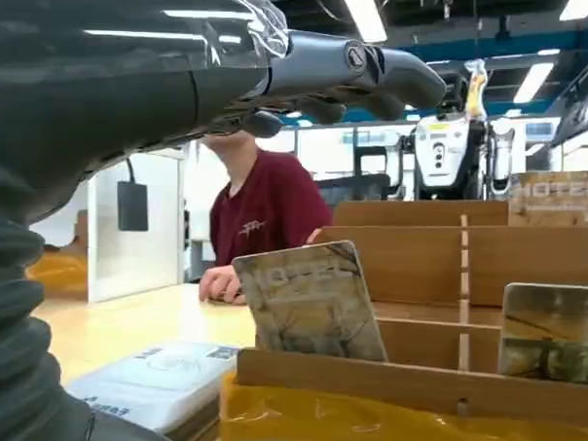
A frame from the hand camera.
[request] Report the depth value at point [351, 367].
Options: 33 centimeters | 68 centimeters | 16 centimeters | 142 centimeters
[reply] 16 centimeters
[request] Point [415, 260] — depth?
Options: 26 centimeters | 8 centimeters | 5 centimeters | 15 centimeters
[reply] 26 centimeters
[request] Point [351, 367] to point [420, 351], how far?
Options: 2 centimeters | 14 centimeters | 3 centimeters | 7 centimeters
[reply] 3 centimeters
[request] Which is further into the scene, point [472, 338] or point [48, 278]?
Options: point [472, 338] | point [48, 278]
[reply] point [48, 278]
